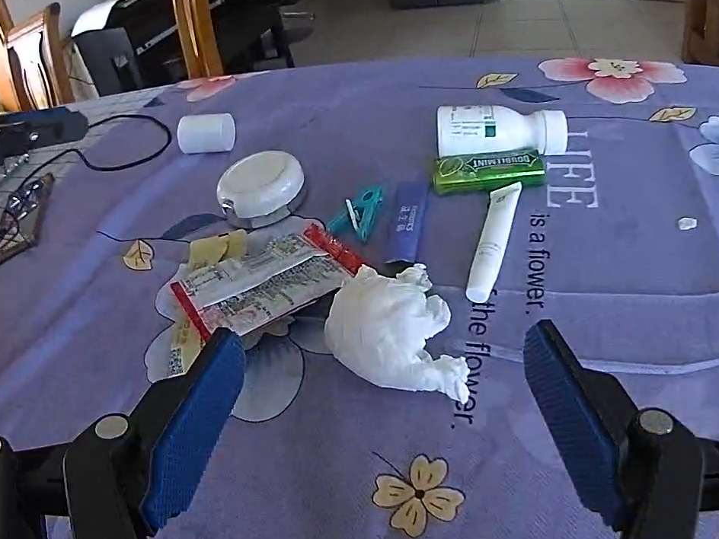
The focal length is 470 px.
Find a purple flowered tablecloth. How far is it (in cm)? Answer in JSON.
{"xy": [660, 349], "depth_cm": 20.5}
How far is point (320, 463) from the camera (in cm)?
19.8
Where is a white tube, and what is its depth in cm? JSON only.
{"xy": [492, 243], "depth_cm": 27.4}
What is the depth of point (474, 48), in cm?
257.3
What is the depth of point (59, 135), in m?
0.237
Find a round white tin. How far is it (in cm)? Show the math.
Location: (262, 178)
Edges: (218, 203), (304, 175)
Span in pixels = sqrt((304 - 218)^2 + (203 - 175)^2) = 90 px
Physical span: about 6.9 cm
Distance from the camera = focal length * physical span / span in pixels = 470 * 6.9 / 90 = 36.0 cm
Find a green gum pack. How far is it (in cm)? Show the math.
Location: (487, 173)
Edges: (431, 177), (545, 166)
Span in pixels = sqrt((545 - 431)^2 + (177 - 166)^2) = 115 px
Physical span: about 8.1 cm
Distance from the camera = focal length * physical span / span in pixels = 470 * 8.1 / 115 = 33.1 cm
